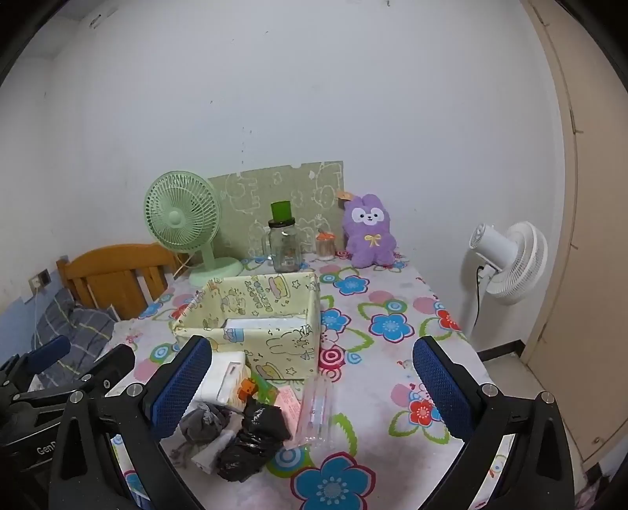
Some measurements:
The purple plush rabbit measures five inches across.
In the depth comparison of the folded white cloth and the green desk fan @ 184,223, the closer one is the folded white cloth.
The pale yellow cartoon-print fabric box sits eleven inches from the camera.
The crumpled black plastic bag lies at roughly eight inches from the camera.
